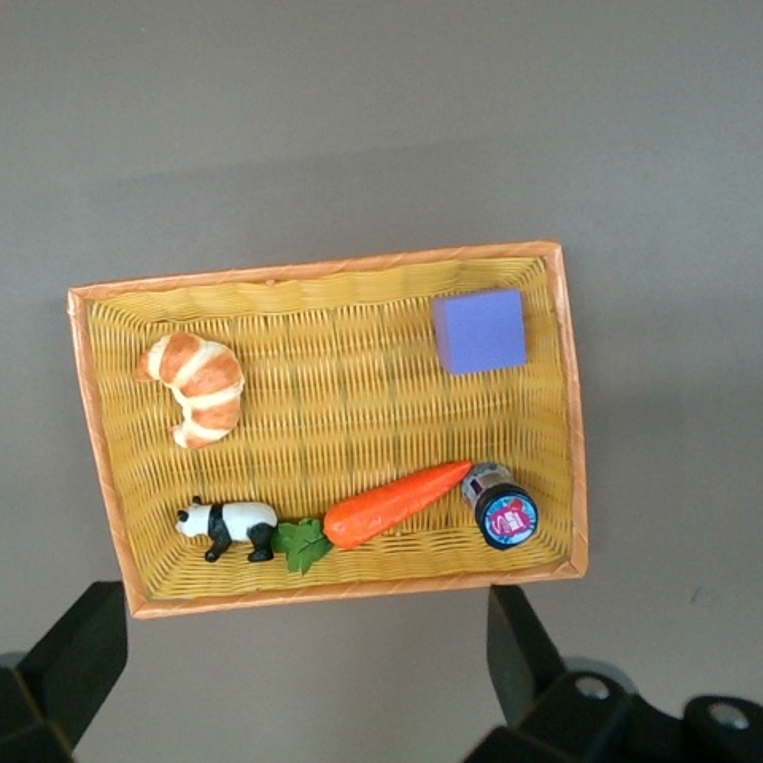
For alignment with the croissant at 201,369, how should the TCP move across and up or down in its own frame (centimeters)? 10.9 centimeters left, then 4.7 centimeters up.
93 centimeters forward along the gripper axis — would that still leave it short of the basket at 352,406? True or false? False.
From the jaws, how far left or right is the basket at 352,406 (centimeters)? 1.6 centimeters right.
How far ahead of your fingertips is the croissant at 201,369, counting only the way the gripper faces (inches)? Approx. 13.8 inches.
